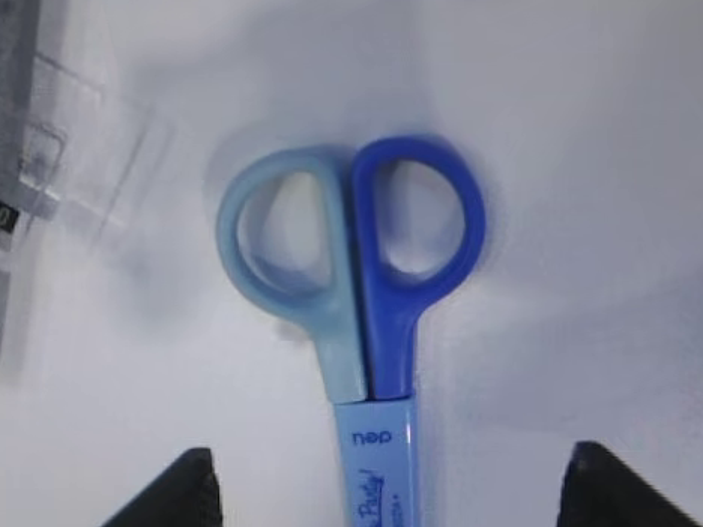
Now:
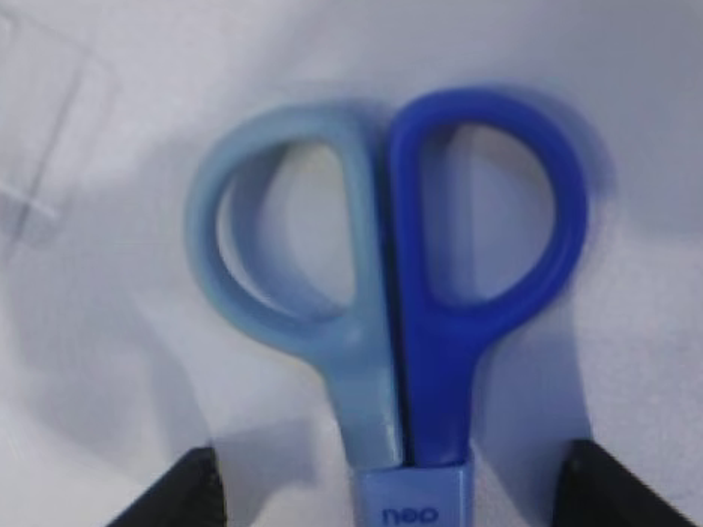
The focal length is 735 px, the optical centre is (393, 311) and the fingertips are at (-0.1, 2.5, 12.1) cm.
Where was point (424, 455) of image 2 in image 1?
[381, 392]
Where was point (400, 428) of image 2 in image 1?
[364, 373]
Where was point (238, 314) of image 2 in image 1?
[251, 292]
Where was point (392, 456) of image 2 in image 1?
[358, 393]
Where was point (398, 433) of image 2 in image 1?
[363, 376]
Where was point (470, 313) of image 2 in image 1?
[411, 288]
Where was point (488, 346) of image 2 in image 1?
[425, 311]
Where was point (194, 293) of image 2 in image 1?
[222, 276]
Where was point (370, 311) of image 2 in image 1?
[341, 289]
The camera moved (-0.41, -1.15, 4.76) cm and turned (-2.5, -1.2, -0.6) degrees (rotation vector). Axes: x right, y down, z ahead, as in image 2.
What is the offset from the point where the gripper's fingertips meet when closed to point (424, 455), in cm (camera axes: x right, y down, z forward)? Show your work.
In image 1: (381, 392)
Lens distortion: small
Corrected for the turn = (381, 392) rotated by (2.5, 1.2, 0.6) degrees = (396, 360)
Disparity in y = 360 - 455 = -95 px
Pixels from centre = 360 - 311 = 49 px
Depth = (focal length * move down - pixels from centre * move ahead) / disparity = (735 * (-1.15) - 49 * 4.76) / (-95) = (-845.25 - 233.24) / (-95) = -1078.49 / (-95) = 11.4 cm
Right of the camera = (x - centre x) * depth / focal length = (424 - 393) * 11.4 / 735 = 0.5 cm
Down from the camera = (y - centre y) * depth / focal length = (455 - 311) * 11.4 / 735 = 2.2 cm
From the fingertips = (right, down, depth) - fingertips = (0.5, 2.2, 11.4) - (-0.1, 2.5, 12.1) = (0.6, -0.3, -0.7) cm
Between the fingers? yes
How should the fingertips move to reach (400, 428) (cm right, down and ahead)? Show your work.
In image 1: (364, 373)
Lens distortion: small
Corrected for the turn = (364, 373) rotated by (2.5, 1.2, 0.6) degrees = (379, 341)
Disparity in y = 341 - 428 = -87 px
Pixels from centre = 341 - 311 = 30 px
Depth = (focal length * move down - pixels from centre * move ahead) / disparity = (735 * (-1.15) - 30 * 4.76) / (-87) = (-845.25 - 142.8) / (-87) = -988.05 / (-87) = 11.4 cm
Right of the camera = (x - centre x) * depth / focal length = (400 - 393) * 11.4 / 735 = 0.1 cm
Down from the camera = (y - centre y) * depth / focal length = (428 - 311) * 11.4 / 735 = 1.8 cm
From the fingertips = (right, down, depth) - fingertips = (0.1, 1.8, 11.4) - (-0.1, 2.5, 12.1) = (0.2, -0.7, -0.7) cm
Between the fingers? yes
